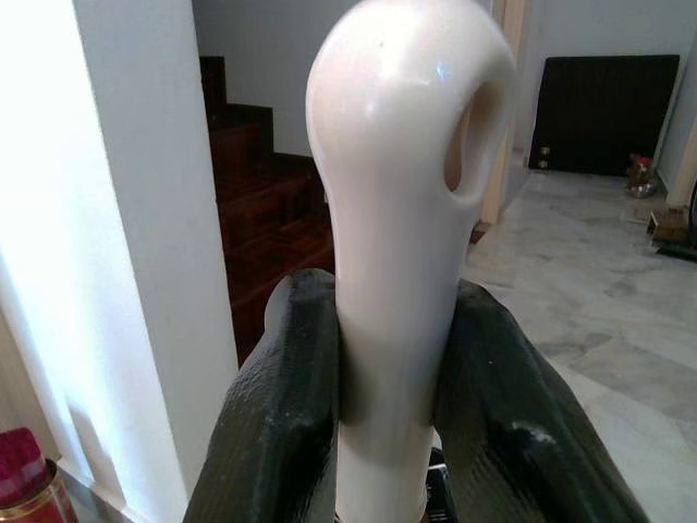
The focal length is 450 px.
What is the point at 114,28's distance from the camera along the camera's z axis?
47.6cm

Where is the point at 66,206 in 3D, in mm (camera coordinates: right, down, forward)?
(-370, -69, 581)

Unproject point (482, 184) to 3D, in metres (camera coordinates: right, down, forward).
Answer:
(0.020, -0.011, 0.068)

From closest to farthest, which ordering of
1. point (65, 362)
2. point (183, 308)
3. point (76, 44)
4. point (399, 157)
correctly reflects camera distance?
point (399, 157) < point (76, 44) < point (183, 308) < point (65, 362)

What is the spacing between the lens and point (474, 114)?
0.206 feet

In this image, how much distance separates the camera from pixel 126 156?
514 mm

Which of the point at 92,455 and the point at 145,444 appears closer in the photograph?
the point at 145,444

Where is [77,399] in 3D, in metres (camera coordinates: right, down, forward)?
(-0.507, 0.261, 0.828)

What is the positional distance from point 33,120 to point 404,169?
648 millimetres

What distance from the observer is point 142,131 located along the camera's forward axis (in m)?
0.523

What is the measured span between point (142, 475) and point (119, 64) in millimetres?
685

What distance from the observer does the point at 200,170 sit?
603 millimetres

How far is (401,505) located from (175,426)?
0.651 meters

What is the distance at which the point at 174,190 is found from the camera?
57.5 centimetres

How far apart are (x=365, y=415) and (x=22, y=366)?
3.518 ft

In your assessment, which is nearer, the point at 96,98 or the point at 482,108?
the point at 482,108

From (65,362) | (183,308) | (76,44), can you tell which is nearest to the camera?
(76,44)

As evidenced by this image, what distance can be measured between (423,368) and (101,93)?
527mm

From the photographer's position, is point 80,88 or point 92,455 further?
point 92,455

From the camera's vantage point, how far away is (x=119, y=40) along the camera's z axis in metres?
0.482

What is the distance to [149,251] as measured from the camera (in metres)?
0.562

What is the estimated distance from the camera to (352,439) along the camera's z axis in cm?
8.4

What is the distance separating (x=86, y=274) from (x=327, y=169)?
0.669 metres
